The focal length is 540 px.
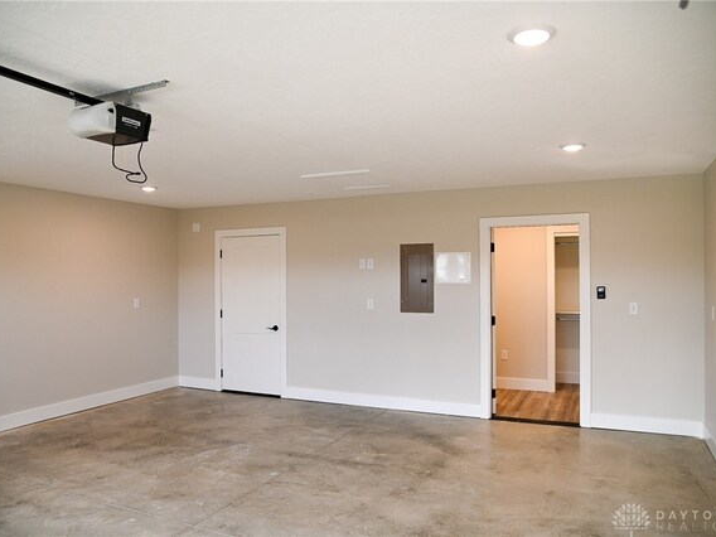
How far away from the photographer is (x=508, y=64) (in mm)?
2369

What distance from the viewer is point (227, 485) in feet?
12.6

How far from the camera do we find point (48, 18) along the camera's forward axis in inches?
75.2

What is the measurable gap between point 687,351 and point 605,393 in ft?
2.65

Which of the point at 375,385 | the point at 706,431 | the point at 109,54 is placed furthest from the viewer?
the point at 375,385

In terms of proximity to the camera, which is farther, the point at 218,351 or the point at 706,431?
the point at 218,351

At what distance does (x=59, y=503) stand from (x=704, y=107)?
458 centimetres

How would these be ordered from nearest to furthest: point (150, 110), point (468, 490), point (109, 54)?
point (109, 54) → point (150, 110) → point (468, 490)

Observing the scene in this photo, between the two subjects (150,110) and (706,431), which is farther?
(706,431)

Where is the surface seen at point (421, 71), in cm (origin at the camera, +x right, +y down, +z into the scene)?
(29, -89, 244)

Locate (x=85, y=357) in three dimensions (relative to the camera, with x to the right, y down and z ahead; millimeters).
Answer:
(-3034, 988, 5962)

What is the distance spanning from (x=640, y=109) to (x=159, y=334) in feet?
19.6

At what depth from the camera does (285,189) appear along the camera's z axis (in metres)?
5.70

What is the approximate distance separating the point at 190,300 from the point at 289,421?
259cm

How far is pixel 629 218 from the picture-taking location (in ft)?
16.9

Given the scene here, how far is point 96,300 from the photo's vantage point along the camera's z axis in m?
6.11

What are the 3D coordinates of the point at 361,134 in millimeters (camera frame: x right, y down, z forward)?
(19, -875, 3528)

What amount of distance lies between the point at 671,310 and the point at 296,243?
157 inches

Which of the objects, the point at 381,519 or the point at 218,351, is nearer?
the point at 381,519

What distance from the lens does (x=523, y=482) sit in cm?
389

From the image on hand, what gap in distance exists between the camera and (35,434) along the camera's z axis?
16.5ft

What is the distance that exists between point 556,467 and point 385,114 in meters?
2.99

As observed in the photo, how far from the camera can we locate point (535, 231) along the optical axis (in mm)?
7012
